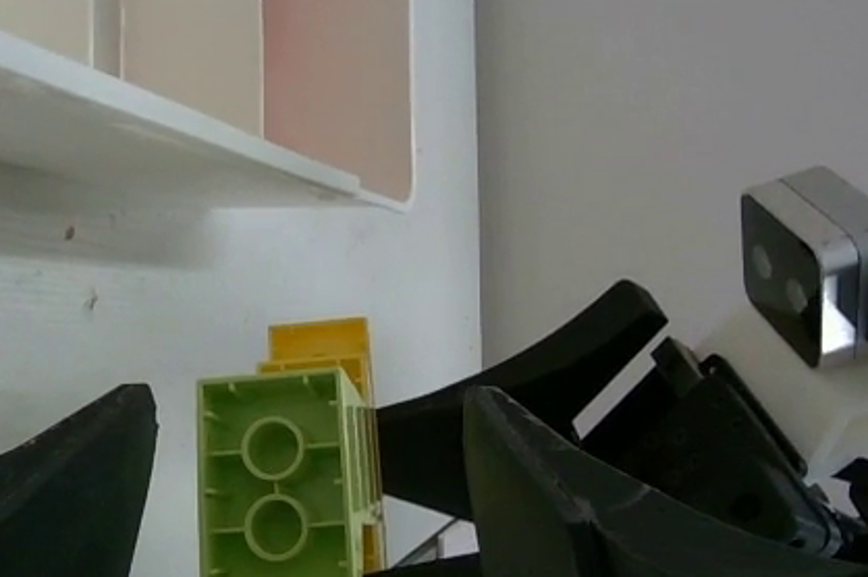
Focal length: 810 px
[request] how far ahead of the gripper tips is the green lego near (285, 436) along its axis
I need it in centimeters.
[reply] approx. 0.6 centimeters
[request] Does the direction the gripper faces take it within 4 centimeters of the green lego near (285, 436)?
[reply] yep
